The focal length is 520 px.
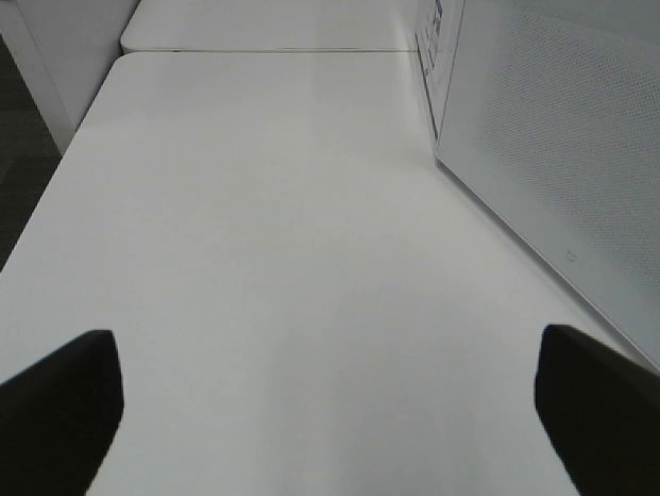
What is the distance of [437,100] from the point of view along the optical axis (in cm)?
53.4

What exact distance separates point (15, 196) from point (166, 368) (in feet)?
4.693

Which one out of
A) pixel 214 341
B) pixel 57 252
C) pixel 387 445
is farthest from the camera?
pixel 57 252

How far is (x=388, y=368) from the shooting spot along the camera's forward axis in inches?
14.86

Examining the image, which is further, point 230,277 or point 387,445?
point 230,277

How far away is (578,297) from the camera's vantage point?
0.425 metres

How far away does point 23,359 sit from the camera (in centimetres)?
38.2

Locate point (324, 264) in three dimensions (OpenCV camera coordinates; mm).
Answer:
(-4, 14, 442)

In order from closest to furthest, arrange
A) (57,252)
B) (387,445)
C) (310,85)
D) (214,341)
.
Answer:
(387,445) → (214,341) → (57,252) → (310,85)

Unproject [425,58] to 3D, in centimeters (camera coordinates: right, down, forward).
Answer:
(11.3, -22.4, 61.3)

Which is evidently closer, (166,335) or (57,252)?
(166,335)

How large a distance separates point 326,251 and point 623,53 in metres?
0.256

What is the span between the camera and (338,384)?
0.369 metres

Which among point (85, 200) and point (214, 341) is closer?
point (214, 341)

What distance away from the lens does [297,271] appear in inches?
17.20

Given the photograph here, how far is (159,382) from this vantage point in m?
0.370

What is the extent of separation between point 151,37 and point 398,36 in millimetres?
336

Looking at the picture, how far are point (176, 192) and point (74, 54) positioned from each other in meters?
0.222

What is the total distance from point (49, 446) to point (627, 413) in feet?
0.327

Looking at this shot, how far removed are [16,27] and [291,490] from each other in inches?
18.38

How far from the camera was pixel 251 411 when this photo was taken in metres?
0.357

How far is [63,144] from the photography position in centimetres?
59.2

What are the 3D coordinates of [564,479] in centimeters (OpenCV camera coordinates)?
(14.4, 14.1, 33.0)
